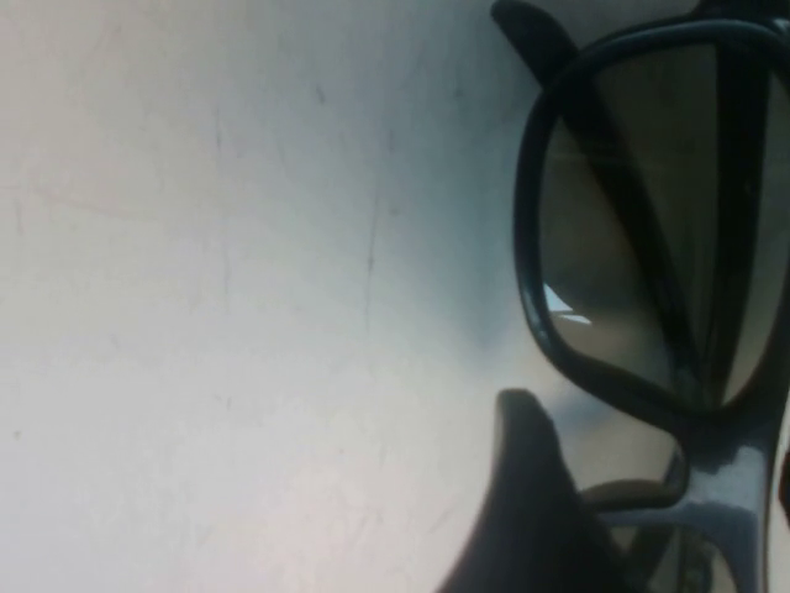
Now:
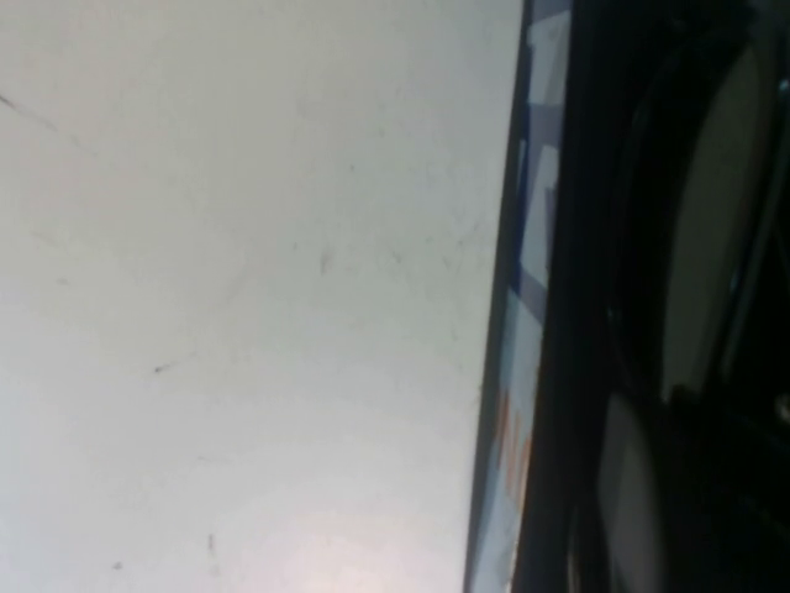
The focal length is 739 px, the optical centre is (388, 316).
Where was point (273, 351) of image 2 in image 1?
out of view
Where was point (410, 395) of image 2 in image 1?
out of view
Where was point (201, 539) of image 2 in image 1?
out of view
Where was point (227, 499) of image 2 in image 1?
out of view
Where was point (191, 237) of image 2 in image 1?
out of view
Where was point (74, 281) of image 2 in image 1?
out of view
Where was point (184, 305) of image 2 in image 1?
out of view
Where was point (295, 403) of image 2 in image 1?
out of view
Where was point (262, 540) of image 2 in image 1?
out of view
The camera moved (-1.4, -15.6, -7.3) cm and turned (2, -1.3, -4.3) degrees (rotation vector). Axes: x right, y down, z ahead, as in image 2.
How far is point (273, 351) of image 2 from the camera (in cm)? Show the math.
Match in image 1: out of view, so can't triangulate
Estimated depth ≈ 17.0 cm
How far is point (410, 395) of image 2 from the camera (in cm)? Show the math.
Match in image 1: out of view, so can't triangulate
Estimated depth ≈ 17.4 cm
